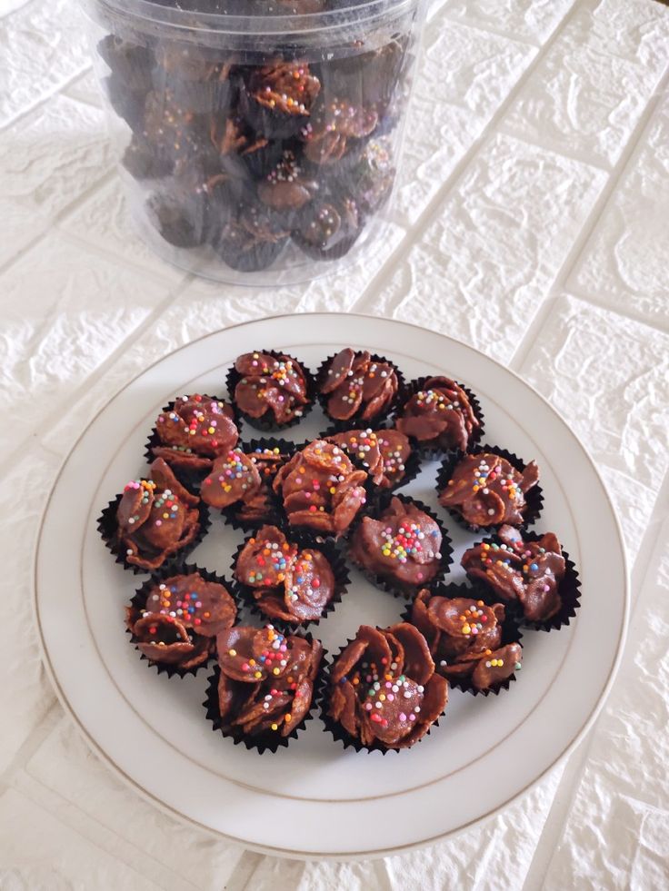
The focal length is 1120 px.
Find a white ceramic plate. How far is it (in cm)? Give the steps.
Location: (316, 764)
Endpoints: (39, 605), (621, 646)
Span in the image = √((621 - 39)² + (646 - 605)²) = 583 px
Real span ≈ 21.7 cm
Depth = focal length · real span / span in the image = 1120 · 21.7 / 583 = 41.7 cm
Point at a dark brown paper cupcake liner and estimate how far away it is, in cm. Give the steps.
Location: (342, 731)
Endpoints: (321, 693), (409, 751)
Span in the image = √((409 - 321)² + (751 - 693)²) = 105 px
Real span ≈ 3.8 cm
Depth = focal length · real span / span in the image = 1120 · 3.8 / 105 = 40.5 cm
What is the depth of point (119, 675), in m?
0.414
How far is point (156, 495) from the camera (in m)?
0.448
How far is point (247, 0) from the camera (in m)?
0.458
